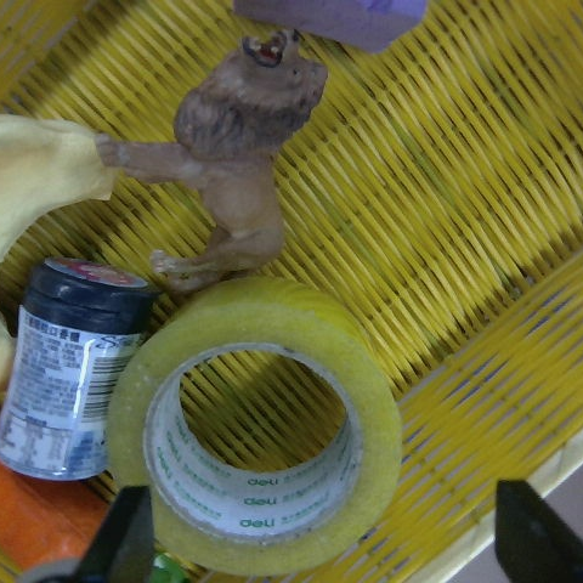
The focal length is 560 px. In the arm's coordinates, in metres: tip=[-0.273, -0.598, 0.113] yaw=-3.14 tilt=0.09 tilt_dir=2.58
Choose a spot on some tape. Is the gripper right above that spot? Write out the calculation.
Tape: pixel (253, 425)
Where the gripper would land: (288, 385)
Gap right in the picture ~ -0.017 m
Gap up in the picture ~ -0.019 m
Picture right, in the arm's axes = (cos(yaw), sin(yaw)) = (cos(-3.14), sin(-3.14)) = (-1.000, -0.002)
Picture up, in the arm's axes = (-sin(yaw), cos(yaw)) = (0.002, -1.000)
Move = gap right * picture right + gap up * picture up = -0.017 * (-1.000, -0.002) + (-0.019) * (0.002, -1.000) = (0.017, 0.019) m
Goal = tip + move = (-0.273, -0.598) + (0.017, 0.019) = (-0.256, -0.579) m
Distance to move = sqrt(0.017**2 + 0.019**2) = 0.025 m
Lined up (within 0.02 m)? 0.025 >= 0.02, so no
